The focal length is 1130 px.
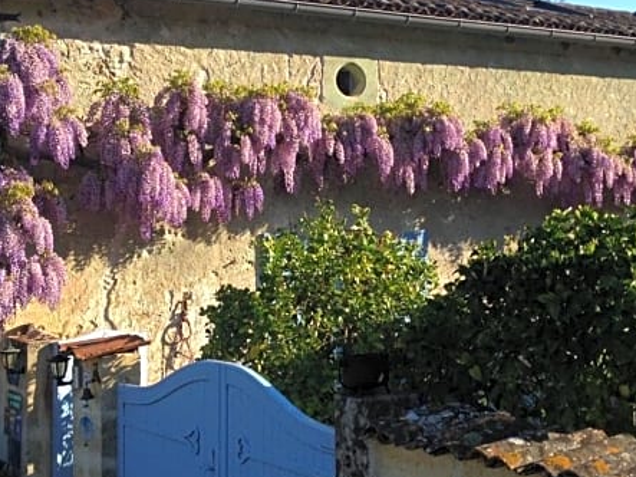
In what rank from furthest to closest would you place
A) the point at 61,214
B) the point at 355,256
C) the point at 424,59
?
the point at 424,59 → the point at 61,214 → the point at 355,256

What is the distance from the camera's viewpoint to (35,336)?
28.5ft

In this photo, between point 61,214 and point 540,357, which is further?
point 61,214

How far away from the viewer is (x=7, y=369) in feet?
28.4

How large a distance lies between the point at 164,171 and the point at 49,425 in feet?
7.01

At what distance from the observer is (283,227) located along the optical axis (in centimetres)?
1017

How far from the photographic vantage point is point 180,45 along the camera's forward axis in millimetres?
9689

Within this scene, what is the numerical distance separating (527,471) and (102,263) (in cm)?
596

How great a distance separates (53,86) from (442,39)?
391cm

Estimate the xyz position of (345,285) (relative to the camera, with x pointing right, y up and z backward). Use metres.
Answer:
(0.18, -0.29, -7.20)

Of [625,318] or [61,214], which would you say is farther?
[61,214]

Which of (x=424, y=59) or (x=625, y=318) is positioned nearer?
(x=625, y=318)

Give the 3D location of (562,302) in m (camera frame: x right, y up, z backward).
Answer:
(1.09, -0.29, -5.00)

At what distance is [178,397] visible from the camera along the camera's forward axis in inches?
287

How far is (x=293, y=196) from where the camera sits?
10.3m

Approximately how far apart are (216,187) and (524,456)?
223 inches

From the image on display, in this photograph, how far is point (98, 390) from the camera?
8.10 m

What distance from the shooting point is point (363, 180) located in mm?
10555

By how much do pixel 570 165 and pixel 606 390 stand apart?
665 cm

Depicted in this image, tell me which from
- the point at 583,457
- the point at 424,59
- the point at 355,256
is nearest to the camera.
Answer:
the point at 583,457

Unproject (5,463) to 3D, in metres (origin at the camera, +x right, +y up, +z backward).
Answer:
(-2.38, -1.71, -8.98)

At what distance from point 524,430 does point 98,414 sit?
420 cm

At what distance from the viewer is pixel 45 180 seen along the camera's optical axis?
30.2 ft
